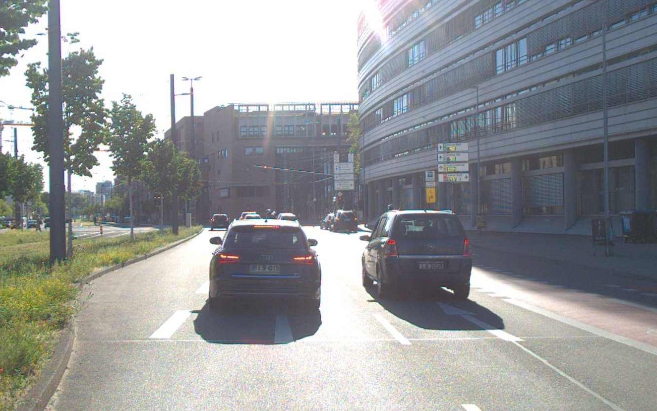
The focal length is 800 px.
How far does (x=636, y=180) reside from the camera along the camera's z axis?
35.7m

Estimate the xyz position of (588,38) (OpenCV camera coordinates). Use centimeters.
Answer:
(1228, -753, 3862)

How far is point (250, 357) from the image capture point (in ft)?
28.8

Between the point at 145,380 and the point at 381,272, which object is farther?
the point at 381,272

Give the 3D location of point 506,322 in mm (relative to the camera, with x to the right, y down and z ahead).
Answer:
(2599, 1636, 11865)

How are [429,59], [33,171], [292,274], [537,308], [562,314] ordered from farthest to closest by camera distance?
[33,171], [429,59], [537,308], [562,314], [292,274]

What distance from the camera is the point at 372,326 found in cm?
1142

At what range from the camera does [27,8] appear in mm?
10573

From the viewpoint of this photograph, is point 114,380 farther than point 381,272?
No

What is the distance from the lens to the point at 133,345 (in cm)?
941

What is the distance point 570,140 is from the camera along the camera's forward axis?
40.1 meters

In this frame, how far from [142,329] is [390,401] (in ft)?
16.2

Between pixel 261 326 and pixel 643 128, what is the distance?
91.4 feet

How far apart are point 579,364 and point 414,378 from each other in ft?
6.59

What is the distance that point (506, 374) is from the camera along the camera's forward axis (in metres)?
8.08

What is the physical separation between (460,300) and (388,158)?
55751mm

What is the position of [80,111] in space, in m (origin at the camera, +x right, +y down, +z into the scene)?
(-6.88, -2.47, 21.92)

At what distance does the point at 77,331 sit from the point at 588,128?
32.9m

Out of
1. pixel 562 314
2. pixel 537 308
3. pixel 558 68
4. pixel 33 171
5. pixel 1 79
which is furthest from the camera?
pixel 33 171

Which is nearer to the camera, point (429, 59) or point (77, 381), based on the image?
point (77, 381)

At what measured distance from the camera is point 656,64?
33790 mm

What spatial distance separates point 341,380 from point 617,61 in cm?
3324

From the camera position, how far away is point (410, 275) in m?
14.5
